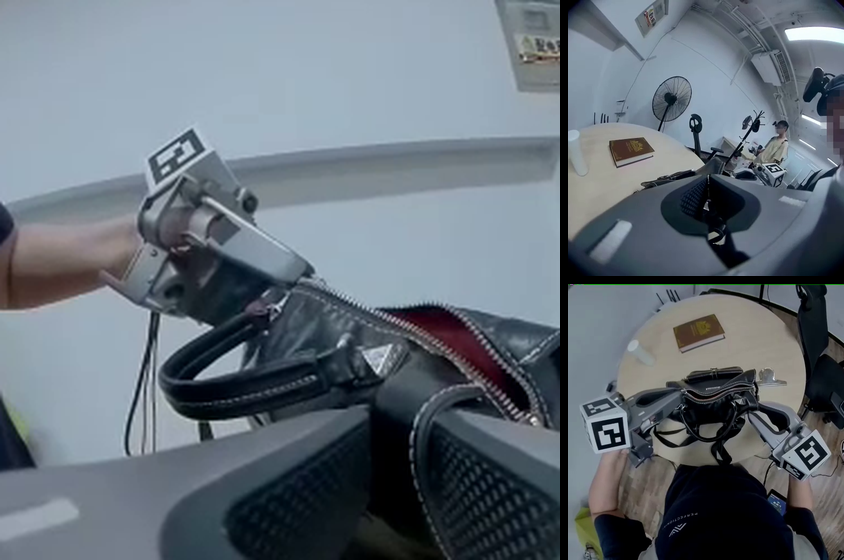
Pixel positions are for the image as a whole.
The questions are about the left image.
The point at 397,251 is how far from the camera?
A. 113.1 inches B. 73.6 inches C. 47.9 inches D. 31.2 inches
C
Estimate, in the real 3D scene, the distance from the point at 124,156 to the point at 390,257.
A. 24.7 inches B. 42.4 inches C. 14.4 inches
B
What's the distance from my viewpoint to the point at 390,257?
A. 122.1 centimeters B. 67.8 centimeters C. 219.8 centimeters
A
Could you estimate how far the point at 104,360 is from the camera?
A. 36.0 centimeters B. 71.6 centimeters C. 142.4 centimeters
C
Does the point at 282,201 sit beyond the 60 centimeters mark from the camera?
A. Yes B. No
A
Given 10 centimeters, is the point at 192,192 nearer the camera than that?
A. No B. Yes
A
